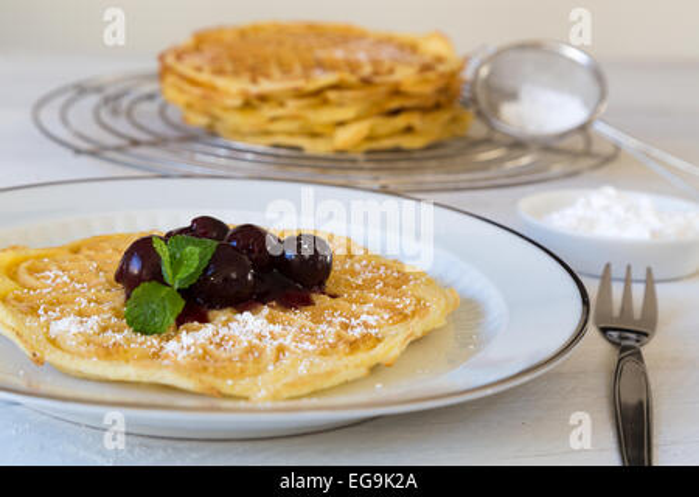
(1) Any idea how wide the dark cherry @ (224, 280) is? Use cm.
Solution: Looks like 2.3cm.
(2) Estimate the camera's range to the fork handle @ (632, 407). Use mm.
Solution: Depth: 506mm.
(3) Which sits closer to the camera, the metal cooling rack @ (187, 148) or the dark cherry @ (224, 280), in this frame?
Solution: The dark cherry sits closer.
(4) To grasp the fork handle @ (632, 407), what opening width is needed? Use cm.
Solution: Probably around 1.2cm.
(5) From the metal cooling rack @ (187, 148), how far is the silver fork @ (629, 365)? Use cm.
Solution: I'd say 37.5cm.
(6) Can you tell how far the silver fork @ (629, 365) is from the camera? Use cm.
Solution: Depth: 53.7cm.
